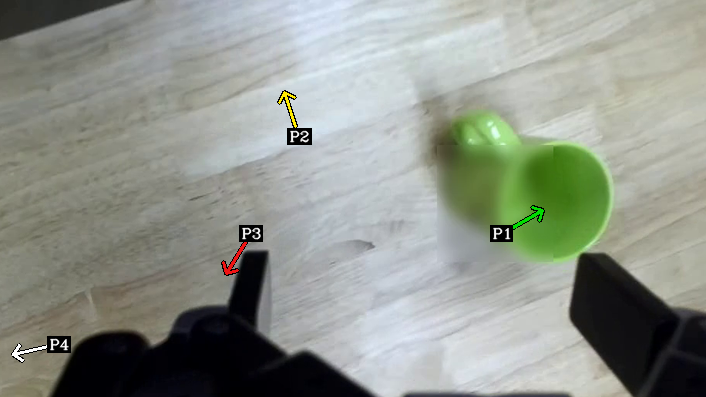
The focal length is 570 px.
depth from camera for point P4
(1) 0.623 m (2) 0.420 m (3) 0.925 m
2

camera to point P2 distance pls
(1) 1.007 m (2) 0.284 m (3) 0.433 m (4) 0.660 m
3

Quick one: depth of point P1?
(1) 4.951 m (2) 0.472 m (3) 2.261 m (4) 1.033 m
2

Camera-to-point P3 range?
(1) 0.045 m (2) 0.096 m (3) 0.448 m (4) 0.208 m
3

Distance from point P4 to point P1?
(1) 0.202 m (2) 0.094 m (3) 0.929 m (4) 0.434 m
4

